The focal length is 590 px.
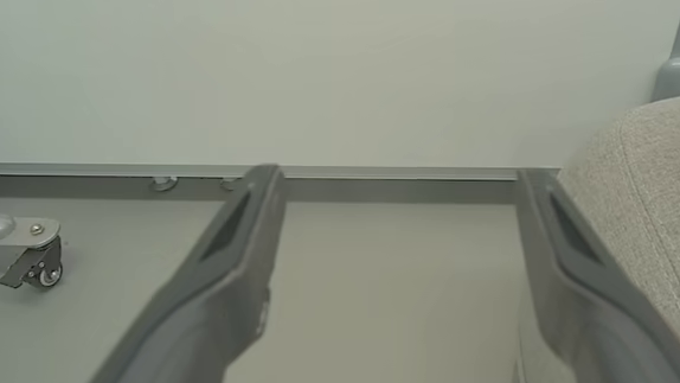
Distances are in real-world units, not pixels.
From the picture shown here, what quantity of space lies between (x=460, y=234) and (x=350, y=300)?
17.2 cm

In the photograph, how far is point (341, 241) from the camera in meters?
0.764

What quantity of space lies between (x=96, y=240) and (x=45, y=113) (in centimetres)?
18.0

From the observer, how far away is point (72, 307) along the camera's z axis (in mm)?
723

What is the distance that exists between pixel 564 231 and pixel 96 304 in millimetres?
724

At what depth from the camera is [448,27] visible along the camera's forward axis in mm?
619

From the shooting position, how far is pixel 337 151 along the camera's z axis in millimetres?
745

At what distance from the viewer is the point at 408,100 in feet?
2.249

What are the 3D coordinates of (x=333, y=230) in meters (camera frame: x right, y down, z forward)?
(-0.008, 0.051, 0.783)

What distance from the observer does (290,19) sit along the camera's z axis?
2.084 ft

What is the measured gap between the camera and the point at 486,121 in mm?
691

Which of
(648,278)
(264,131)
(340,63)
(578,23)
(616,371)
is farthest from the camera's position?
(264,131)

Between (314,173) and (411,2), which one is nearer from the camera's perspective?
(411,2)

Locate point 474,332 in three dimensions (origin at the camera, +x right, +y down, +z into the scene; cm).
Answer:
(14.7, 15.3, 64.1)

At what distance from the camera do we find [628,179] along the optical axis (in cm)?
33.6

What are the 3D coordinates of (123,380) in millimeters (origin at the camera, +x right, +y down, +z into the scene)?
(-25, 22, 71)

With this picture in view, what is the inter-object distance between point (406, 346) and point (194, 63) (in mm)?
402

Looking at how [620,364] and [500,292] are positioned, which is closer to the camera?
[620,364]

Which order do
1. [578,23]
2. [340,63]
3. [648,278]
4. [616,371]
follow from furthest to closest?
[340,63] > [578,23] > [648,278] > [616,371]

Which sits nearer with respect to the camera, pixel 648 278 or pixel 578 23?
pixel 648 278

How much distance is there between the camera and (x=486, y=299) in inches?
26.52

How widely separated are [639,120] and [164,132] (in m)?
0.572

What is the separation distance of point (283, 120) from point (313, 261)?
0.591 feet
